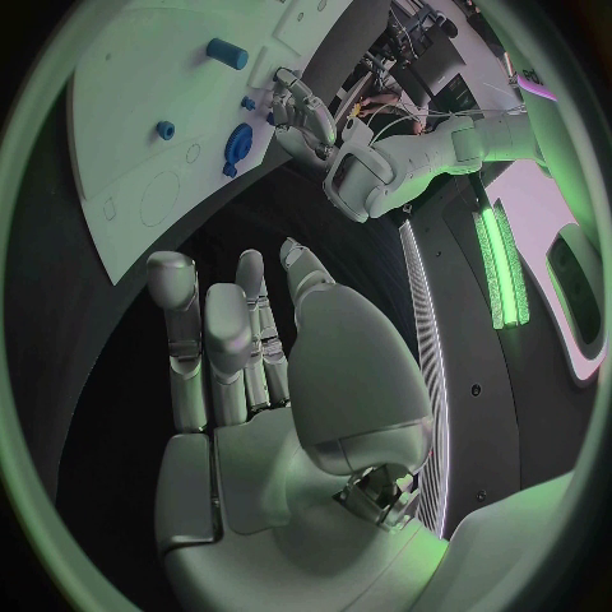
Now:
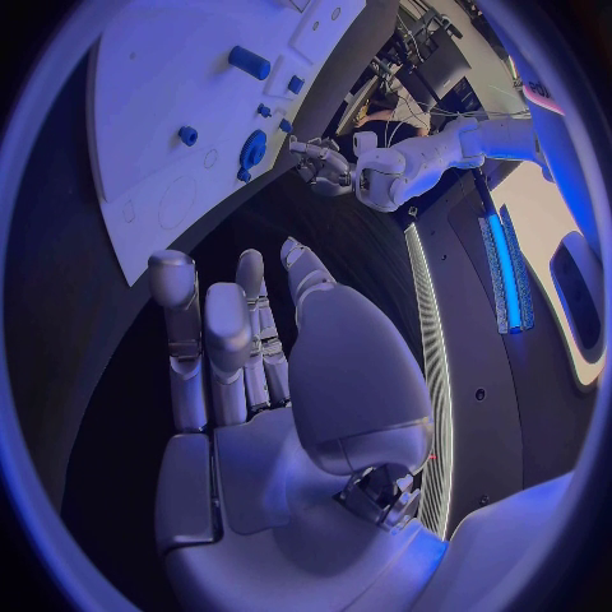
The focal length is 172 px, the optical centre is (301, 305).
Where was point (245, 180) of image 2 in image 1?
[231, 175]
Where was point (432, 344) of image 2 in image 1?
[427, 341]
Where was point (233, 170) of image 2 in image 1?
[218, 165]
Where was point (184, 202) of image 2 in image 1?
[166, 198]
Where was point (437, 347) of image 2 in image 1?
[432, 343]
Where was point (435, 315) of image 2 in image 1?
[430, 312]
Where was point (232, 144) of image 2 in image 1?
[215, 138]
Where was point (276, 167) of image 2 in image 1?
[265, 163]
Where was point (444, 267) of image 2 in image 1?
[439, 263]
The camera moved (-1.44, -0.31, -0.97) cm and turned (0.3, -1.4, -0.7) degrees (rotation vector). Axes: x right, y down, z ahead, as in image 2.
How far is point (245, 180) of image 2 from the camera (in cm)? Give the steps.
In image 1: (231, 175)
Lens distortion: too large to triangulate
Depth by eye ≈ 26.8 cm
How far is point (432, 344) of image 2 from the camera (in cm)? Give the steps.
In image 1: (427, 341)
Lens distortion: too large to triangulate
Depth by eye ≈ 125.2 cm
